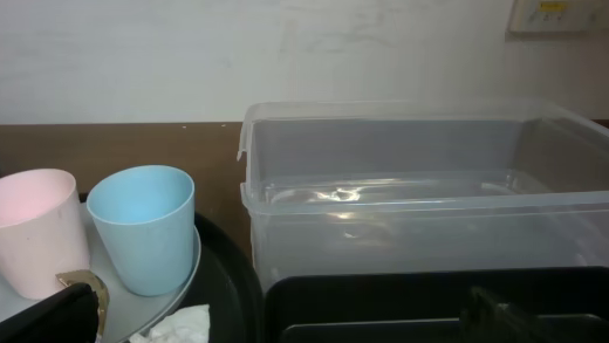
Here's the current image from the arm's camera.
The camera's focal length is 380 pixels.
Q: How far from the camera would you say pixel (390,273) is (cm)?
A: around 28 centimetres
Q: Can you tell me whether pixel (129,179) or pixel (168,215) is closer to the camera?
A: pixel (168,215)
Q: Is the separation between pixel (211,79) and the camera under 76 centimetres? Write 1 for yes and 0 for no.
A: 1
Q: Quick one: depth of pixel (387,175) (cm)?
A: around 45 centimetres
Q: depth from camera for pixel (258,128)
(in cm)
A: around 40 centimetres
